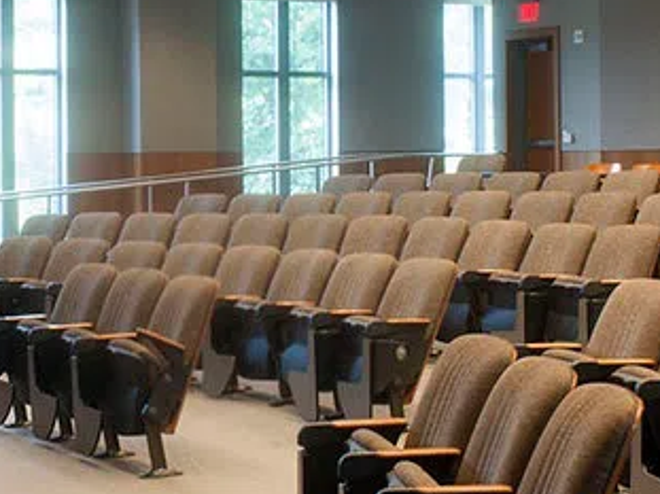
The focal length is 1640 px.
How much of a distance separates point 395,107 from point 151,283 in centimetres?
1219

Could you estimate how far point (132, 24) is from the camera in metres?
18.3

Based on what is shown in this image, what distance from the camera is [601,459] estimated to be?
14.0 ft

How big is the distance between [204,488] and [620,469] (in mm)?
3386

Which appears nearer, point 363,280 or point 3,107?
point 363,280

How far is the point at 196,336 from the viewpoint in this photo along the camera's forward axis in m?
8.01

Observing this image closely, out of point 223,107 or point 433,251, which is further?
point 223,107

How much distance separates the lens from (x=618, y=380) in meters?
6.27

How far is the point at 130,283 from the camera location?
8647 millimetres

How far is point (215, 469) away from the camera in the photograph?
310 inches

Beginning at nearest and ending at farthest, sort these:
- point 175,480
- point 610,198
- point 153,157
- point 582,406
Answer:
1. point 582,406
2. point 175,480
3. point 610,198
4. point 153,157

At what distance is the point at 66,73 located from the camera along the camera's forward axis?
18.5 metres

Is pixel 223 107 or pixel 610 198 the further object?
pixel 223 107

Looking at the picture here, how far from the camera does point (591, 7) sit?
1839cm

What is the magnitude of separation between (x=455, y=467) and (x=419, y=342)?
331 cm

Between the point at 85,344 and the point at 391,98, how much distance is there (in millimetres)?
12735

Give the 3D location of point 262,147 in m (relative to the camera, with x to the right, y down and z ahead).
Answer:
(-0.82, -1.20, 19.74)

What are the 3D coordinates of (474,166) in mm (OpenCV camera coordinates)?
(1471, -830, 16963)

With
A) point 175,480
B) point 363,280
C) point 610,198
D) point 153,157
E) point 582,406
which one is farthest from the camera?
point 153,157

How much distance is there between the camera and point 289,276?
9.78 metres

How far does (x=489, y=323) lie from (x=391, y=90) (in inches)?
428

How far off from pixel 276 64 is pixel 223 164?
5.58 feet

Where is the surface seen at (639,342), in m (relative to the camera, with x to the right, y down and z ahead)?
(1.23, 0.38, 6.72)
